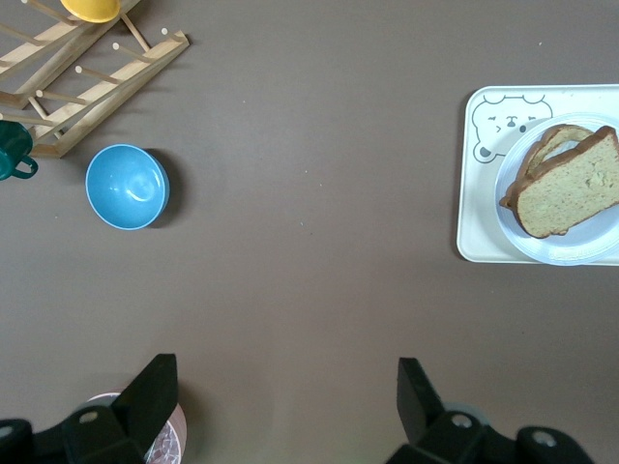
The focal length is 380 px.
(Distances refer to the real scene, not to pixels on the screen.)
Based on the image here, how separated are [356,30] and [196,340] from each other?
1.913ft

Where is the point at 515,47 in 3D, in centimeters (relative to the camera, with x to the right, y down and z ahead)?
(29.7, -27.7, 54.5)

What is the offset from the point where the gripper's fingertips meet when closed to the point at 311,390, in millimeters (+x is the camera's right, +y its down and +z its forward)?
(9, 213, 504)

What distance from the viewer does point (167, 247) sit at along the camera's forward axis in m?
0.65

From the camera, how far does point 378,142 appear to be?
58.7 centimetres

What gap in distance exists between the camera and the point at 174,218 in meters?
0.64

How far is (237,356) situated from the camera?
2.209ft

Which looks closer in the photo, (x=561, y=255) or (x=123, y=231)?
(x=561, y=255)

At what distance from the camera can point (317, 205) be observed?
61.4 cm

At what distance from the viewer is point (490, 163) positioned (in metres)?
0.57

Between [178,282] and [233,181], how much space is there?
0.681 feet

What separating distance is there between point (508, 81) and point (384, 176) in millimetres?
227

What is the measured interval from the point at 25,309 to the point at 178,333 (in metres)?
0.30

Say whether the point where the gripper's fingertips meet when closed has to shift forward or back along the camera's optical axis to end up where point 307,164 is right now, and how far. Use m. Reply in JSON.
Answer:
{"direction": "forward", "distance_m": 0.440}

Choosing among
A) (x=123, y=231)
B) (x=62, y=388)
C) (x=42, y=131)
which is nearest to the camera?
(x=42, y=131)

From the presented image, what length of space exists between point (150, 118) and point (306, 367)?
1.648ft

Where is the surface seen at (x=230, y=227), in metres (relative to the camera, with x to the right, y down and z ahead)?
(-0.139, -0.015, 0.636)

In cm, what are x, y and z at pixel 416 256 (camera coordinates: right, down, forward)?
(16.9, 3.3, 61.1)

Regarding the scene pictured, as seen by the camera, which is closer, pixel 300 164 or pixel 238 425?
pixel 300 164

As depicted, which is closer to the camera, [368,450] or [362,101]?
[362,101]

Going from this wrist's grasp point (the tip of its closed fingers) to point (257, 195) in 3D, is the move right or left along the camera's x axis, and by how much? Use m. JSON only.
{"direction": "left", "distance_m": 0.080}

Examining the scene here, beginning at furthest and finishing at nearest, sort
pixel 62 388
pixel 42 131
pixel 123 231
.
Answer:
pixel 62 388, pixel 123 231, pixel 42 131

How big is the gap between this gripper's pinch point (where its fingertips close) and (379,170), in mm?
476

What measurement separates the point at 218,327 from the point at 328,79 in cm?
45.8

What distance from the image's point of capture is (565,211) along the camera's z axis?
516mm

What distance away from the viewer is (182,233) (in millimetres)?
646

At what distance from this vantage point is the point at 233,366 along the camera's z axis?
26.68 inches
